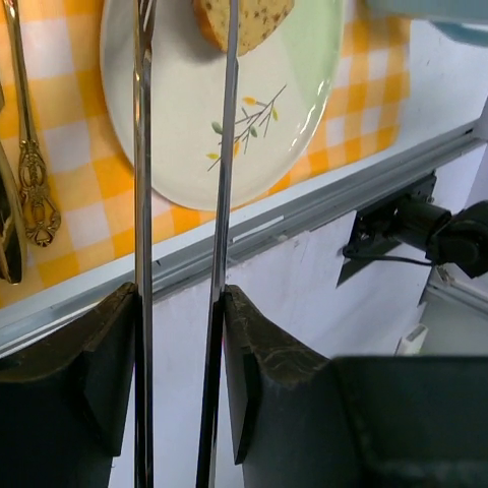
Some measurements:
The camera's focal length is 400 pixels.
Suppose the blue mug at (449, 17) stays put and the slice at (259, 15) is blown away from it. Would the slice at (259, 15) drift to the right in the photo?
no
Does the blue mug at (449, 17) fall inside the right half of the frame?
yes
